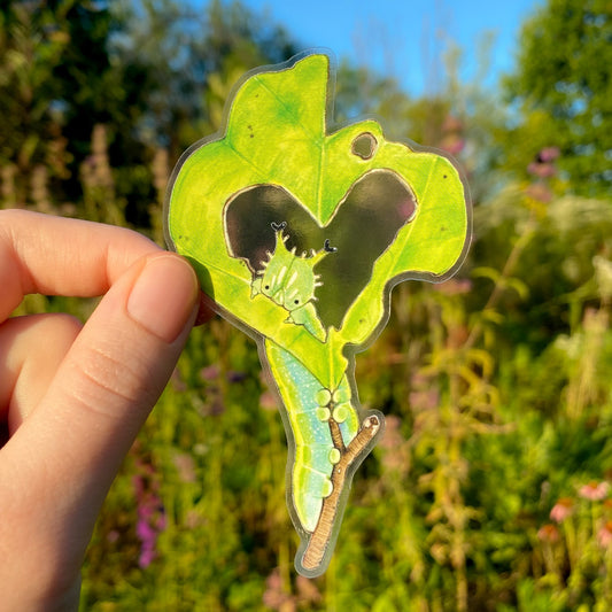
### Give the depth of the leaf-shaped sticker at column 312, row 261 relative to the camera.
20 cm

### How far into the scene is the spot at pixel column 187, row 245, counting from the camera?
20 cm

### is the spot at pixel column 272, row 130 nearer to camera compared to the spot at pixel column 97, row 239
yes

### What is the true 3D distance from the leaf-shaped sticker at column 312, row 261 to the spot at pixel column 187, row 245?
3 cm

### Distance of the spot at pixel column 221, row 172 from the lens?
20 cm

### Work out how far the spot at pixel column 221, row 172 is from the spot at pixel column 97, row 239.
5 cm

